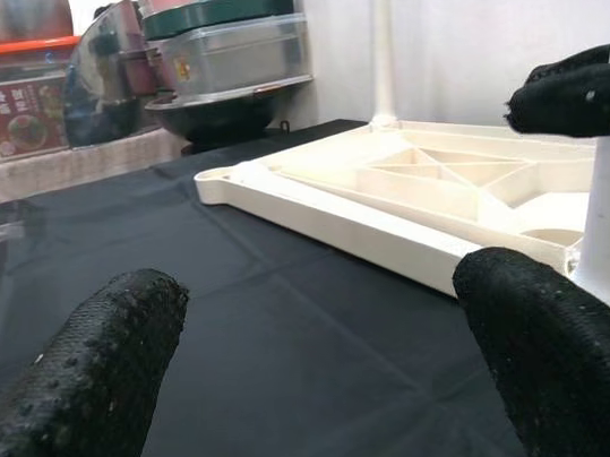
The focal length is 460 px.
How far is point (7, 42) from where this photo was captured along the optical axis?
3.662 ft

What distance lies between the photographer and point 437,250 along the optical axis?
33.0 centimetres

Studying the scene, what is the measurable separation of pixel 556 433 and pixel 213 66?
990 millimetres

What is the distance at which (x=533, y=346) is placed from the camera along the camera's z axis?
2.94 inches

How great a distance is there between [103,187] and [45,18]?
698 millimetres

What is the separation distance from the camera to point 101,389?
0.06m

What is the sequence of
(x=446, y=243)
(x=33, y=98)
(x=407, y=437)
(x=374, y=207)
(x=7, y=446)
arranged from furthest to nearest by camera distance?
1. (x=33, y=98)
2. (x=374, y=207)
3. (x=446, y=243)
4. (x=407, y=437)
5. (x=7, y=446)

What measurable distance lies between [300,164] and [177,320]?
526 millimetres

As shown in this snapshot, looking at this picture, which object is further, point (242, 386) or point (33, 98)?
point (33, 98)

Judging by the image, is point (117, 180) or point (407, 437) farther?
point (117, 180)

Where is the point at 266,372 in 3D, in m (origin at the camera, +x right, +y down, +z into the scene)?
(-0.023, 0.086, 0.272)

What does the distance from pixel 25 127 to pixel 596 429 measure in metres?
1.34

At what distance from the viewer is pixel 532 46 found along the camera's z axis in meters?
0.63

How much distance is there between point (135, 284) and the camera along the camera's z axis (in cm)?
8.4

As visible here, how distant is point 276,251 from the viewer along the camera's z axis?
43.4cm

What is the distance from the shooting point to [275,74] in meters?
1.04

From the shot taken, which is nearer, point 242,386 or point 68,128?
point 242,386

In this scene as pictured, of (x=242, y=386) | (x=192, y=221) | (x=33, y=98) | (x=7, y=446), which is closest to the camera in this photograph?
(x=7, y=446)

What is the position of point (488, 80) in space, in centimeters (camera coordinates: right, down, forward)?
(27.4, -22.2, 69.4)

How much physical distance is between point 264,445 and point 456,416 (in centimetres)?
9.5

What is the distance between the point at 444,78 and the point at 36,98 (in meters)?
0.98

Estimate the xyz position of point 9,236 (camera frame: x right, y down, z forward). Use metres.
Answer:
(-0.375, 0.010, 0.566)

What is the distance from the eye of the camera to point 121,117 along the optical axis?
1.25m
